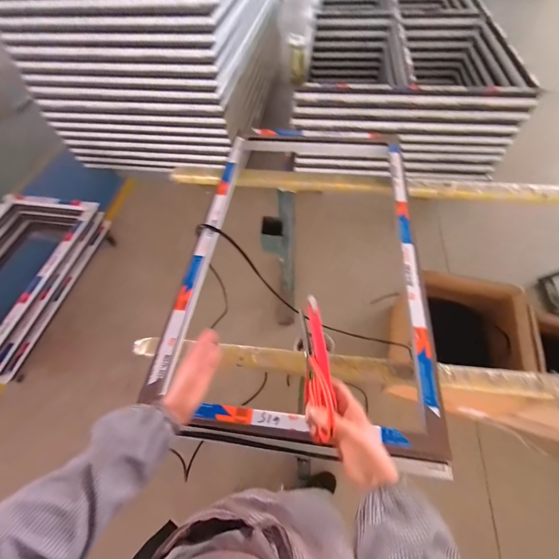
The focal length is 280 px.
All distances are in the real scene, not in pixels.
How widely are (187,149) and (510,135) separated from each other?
2115 millimetres

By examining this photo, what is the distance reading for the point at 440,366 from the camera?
612 millimetres

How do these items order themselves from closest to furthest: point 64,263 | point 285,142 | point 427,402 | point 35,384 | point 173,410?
1. point 173,410
2. point 427,402
3. point 285,142
4. point 35,384
5. point 64,263

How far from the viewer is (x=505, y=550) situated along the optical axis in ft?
4.853

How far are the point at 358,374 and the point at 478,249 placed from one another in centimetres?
190.3

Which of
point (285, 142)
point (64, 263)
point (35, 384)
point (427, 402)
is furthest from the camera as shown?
point (64, 263)

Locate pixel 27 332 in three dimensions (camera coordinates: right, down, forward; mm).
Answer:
(-1312, 278, 1458)

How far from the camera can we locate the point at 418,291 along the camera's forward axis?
63.0 cm

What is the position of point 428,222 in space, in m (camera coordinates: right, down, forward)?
(1.067, -0.406, 2.000)

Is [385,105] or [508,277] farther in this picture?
[508,277]

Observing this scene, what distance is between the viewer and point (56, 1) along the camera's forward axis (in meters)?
0.881

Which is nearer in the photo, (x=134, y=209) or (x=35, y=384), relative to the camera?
(x=35, y=384)

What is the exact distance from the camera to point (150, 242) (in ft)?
6.653

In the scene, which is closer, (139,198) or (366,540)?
(366,540)

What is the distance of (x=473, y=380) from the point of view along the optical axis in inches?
23.87

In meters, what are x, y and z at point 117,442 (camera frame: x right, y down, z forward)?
(-0.207, 0.207, 0.357)

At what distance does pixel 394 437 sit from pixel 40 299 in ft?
5.871

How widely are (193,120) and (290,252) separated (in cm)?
128.7

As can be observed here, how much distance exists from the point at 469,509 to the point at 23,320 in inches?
92.60

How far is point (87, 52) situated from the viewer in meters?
1.144

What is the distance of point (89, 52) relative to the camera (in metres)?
1.156

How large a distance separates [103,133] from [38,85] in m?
0.591

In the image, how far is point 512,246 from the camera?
1.869 meters
